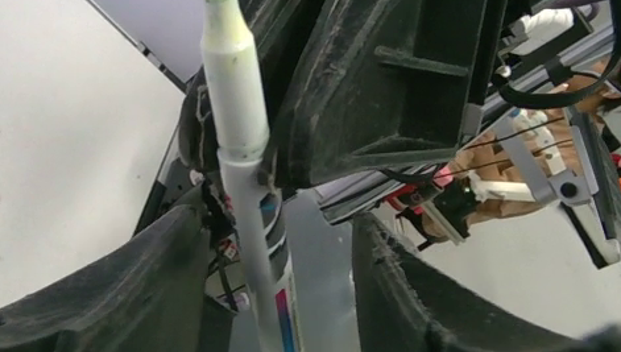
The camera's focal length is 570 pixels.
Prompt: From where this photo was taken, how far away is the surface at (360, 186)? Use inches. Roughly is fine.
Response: 36 inches.

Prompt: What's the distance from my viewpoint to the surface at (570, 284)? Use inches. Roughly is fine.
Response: 106 inches.

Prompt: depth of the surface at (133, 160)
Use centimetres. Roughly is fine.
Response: 60 centimetres.

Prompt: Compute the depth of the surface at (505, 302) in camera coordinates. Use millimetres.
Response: 2850 millimetres.

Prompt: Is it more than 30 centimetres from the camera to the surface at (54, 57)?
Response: Yes.

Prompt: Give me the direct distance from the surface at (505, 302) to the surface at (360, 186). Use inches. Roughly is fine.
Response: 87 inches.

